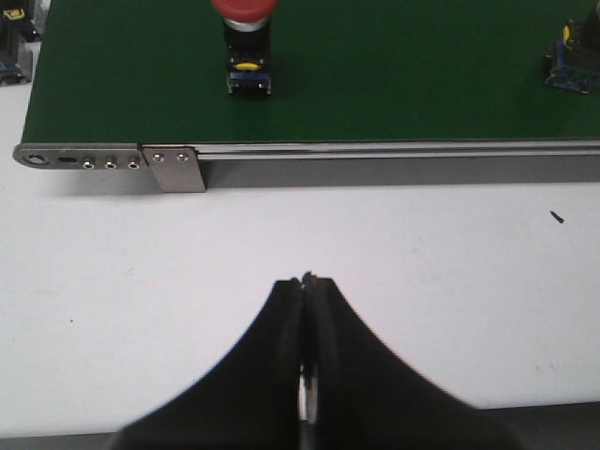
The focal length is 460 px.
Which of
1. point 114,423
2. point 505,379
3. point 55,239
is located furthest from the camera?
point 55,239

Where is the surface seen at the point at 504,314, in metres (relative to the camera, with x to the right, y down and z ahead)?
(0.148, 0.080, 0.336)

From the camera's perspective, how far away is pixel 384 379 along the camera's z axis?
7.1cm

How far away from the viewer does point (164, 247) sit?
34.1cm

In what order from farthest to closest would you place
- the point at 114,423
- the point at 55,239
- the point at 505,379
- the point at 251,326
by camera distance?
the point at 55,239 > the point at 505,379 > the point at 114,423 > the point at 251,326

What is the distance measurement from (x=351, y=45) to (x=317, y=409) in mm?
301

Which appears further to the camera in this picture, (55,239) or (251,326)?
(55,239)

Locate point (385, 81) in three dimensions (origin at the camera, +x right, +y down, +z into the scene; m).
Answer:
(0.060, -0.087, 0.327)

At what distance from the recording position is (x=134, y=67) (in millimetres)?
321

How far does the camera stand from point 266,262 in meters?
0.341

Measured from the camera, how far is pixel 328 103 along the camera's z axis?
31.7 cm

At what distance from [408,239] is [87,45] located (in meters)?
0.272

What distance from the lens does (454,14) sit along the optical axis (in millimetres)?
354

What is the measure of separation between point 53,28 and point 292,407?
345 mm

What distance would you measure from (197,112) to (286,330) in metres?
0.242

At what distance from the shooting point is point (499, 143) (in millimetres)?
312

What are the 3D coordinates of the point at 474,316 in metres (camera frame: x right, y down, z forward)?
(0.126, 0.081, 0.334)

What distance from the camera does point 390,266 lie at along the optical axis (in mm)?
345

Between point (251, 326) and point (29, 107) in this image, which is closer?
point (251, 326)

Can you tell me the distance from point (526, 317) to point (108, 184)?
32.8 centimetres

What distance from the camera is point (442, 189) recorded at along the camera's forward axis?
0.373 metres

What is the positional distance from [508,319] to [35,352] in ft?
1.076

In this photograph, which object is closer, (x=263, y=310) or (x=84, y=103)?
(x=263, y=310)
